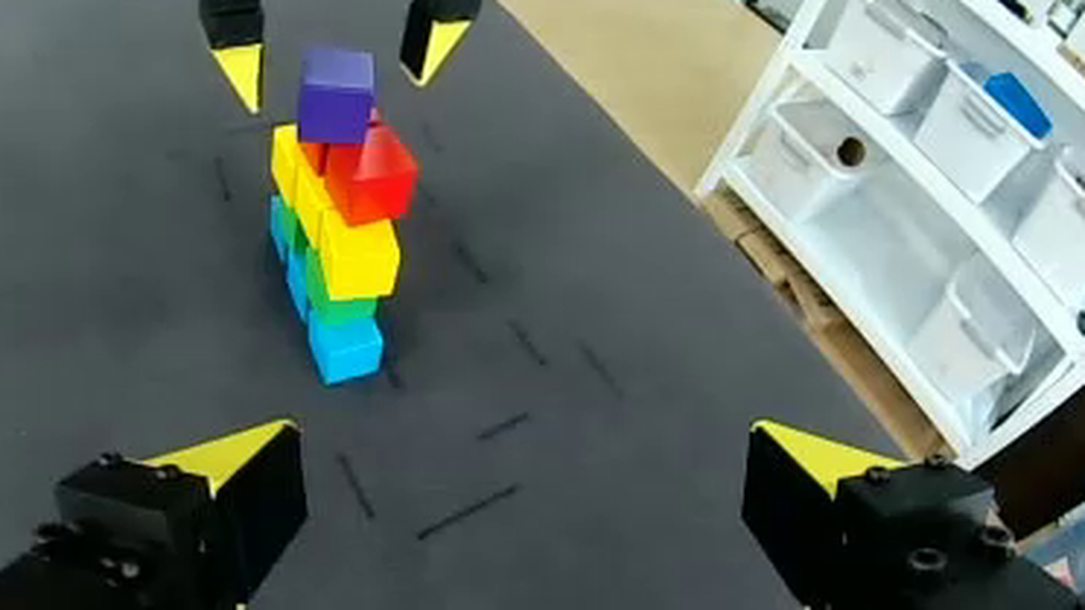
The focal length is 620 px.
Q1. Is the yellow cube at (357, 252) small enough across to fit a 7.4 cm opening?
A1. yes

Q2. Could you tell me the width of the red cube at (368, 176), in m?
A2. about 0.040 m

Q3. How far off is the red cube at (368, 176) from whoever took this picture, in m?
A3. about 0.250 m

